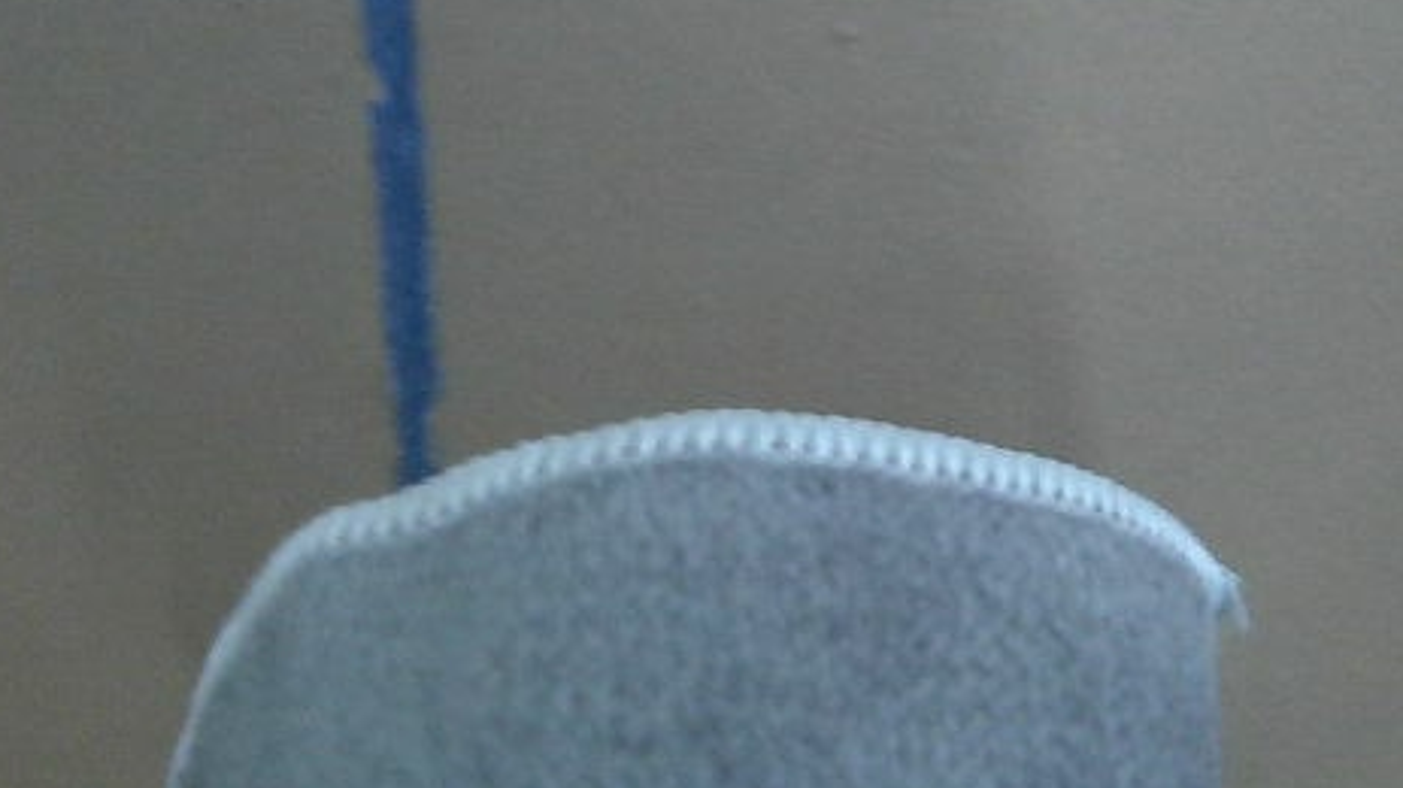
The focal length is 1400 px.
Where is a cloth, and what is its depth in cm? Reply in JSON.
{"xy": [695, 753], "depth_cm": 12.7}
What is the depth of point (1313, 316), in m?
0.26
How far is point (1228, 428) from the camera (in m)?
0.26
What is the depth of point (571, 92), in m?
0.27
